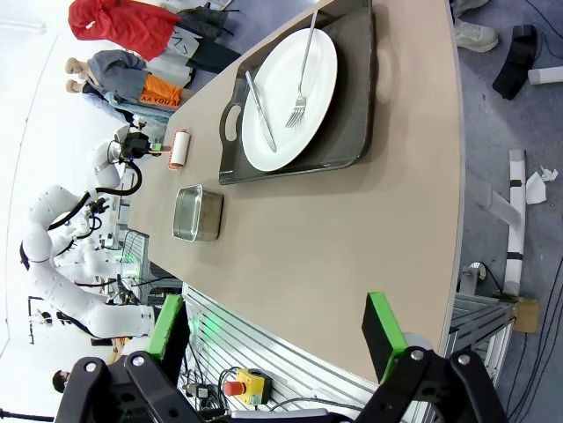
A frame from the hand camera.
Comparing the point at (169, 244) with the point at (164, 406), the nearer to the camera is the point at (164, 406).
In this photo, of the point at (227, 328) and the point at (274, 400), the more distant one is the point at (227, 328).
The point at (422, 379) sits 0.085 m from the camera.
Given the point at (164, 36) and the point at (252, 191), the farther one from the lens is the point at (164, 36).
